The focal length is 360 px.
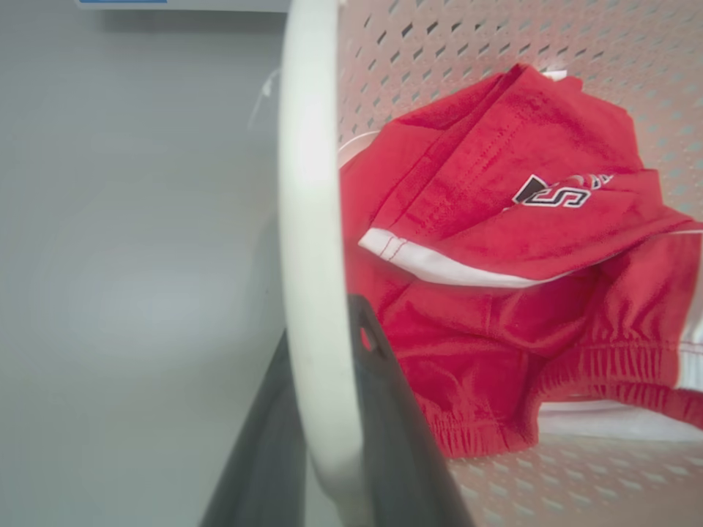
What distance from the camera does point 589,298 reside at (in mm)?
166

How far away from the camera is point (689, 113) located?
0.24 meters

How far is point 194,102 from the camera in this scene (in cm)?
23.2

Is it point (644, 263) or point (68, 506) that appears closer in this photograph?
point (644, 263)

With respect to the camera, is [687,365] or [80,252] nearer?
[687,365]

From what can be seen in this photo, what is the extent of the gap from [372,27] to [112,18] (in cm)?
18.4

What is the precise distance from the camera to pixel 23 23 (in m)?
0.22

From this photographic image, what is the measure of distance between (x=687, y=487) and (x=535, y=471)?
62 millimetres

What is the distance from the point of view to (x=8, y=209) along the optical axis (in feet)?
0.66

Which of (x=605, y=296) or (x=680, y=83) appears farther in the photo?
(x=680, y=83)

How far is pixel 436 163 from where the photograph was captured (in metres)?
0.20

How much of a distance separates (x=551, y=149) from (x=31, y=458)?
0.33 meters

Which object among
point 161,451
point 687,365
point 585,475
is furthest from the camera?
point 161,451

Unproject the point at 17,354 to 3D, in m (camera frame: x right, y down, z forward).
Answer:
(-0.193, 0.053, 0.193)

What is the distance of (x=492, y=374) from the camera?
0.18 metres

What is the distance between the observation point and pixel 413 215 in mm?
192

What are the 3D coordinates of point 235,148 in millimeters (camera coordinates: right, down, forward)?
(-75, -74, 233)

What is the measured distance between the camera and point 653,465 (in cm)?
16.0

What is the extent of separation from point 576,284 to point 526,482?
9.5 centimetres

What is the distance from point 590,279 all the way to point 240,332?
0.627 feet

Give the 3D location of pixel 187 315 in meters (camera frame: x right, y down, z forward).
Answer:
(-0.100, 0.032, 0.214)

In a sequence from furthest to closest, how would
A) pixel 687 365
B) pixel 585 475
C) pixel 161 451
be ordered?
pixel 161 451
pixel 585 475
pixel 687 365

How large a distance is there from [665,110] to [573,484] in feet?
0.82
